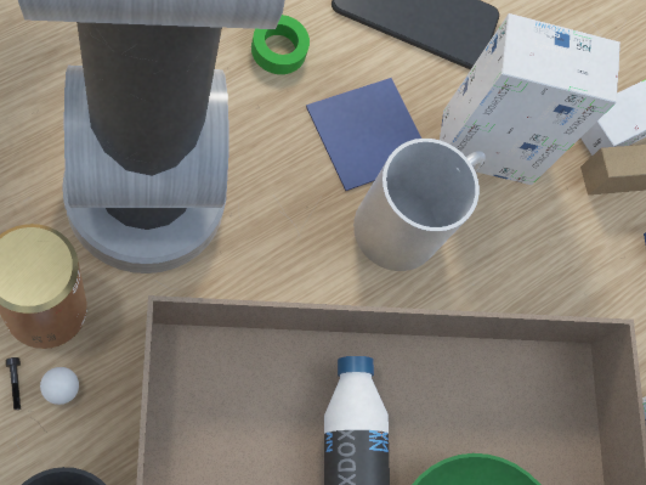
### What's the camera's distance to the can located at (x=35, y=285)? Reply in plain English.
In camera coordinates, the can located at (x=35, y=285) has a depth of 64.5 cm.

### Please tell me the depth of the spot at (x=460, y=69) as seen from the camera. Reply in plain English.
The z-distance from the camera to the spot at (x=460, y=69) is 91.4 cm.

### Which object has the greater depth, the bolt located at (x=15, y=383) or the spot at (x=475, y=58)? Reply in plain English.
Ranking the bolt located at (x=15, y=383) and the spot at (x=475, y=58) by depth, the farther comes out as the spot at (x=475, y=58).

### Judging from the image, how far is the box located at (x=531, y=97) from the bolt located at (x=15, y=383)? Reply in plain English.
Straight-line distance, the box located at (x=531, y=97) to the bolt located at (x=15, y=383): 46.9 cm.

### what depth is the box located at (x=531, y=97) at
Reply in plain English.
The camera's distance to the box located at (x=531, y=97) comes out to 74.2 cm.

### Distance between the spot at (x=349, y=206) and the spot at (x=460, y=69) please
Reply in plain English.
Going straight from the spot at (x=349, y=206) to the spot at (x=460, y=69) covers 19.0 cm.

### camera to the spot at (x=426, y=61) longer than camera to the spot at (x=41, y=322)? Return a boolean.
true

